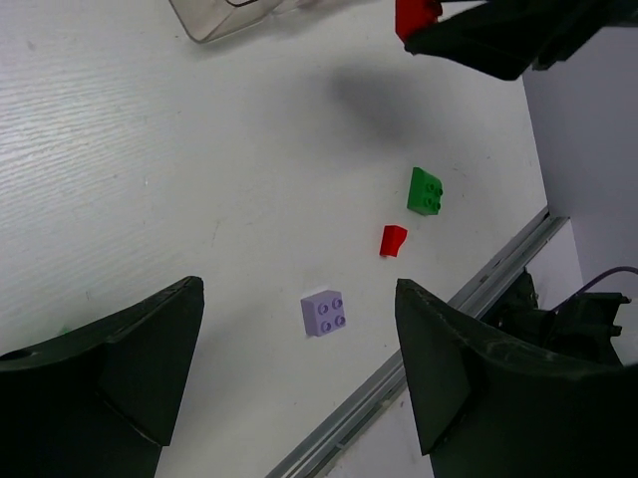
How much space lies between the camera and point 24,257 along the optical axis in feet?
0.739

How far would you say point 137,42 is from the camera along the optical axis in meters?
0.261

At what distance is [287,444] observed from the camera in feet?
1.110

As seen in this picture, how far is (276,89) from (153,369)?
278mm

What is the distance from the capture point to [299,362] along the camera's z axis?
344mm

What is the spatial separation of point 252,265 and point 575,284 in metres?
0.666

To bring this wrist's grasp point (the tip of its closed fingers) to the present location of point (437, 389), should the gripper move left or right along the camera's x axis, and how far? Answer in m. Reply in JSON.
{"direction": "right", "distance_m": 0.037}

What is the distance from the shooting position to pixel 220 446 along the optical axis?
11.83 inches

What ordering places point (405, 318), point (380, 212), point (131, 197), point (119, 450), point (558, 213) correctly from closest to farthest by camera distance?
1. point (119, 450)
2. point (405, 318)
3. point (131, 197)
4. point (380, 212)
5. point (558, 213)

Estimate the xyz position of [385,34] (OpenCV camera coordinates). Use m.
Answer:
(0.078, -0.219, 0.408)

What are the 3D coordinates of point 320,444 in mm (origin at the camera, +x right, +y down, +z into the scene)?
(8, 187, 361)

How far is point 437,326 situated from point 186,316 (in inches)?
3.20

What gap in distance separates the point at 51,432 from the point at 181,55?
27.7 centimetres

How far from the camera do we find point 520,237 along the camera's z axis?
59.5 cm

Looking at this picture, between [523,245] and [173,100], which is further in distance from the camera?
[523,245]

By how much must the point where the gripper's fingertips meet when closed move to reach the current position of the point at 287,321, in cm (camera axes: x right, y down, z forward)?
(-1.5, 5.1, 18.7)

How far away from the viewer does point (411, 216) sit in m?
0.434

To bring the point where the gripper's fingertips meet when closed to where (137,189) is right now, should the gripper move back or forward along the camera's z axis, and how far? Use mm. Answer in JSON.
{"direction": "forward", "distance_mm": 113}

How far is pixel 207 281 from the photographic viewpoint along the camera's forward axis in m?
0.293

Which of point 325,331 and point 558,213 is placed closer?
point 325,331

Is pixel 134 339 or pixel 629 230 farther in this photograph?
pixel 629 230

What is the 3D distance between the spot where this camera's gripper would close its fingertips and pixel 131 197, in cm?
16.7

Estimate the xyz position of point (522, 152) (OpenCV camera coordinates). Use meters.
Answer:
(0.323, -0.138, 0.594)

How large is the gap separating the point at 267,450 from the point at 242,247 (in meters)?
0.172

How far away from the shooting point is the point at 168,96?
27.5 centimetres

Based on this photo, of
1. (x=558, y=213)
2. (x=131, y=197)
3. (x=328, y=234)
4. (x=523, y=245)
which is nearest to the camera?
(x=131, y=197)

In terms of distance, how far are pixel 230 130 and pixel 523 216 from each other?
0.490 metres
